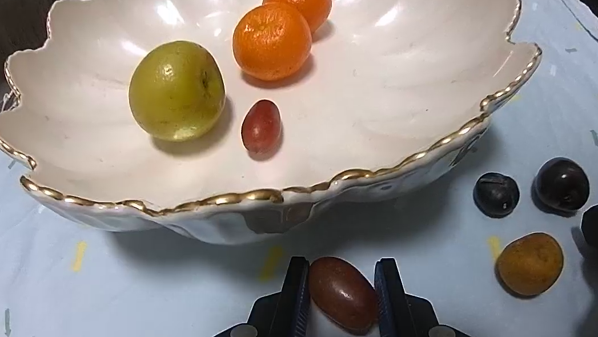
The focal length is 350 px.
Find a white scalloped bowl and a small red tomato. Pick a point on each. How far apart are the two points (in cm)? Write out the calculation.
White scalloped bowl: pixel (404, 78), depth: about 19.5 cm
Small red tomato: pixel (261, 127), depth: about 15.4 cm
Gap in the image plane: about 8.0 cm
Depth gap = 19.5 - 15.4 = 4.1 cm
Distance = sqrt(gap in the image plane^2 + depth gap^2) = sqrt(8.0^2 + 4.1^2) = 9.0 cm
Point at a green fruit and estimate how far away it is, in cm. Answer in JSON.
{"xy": [176, 93], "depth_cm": 13.5}
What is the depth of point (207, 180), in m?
0.15
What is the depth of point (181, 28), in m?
0.23
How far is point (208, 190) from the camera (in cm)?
14.7
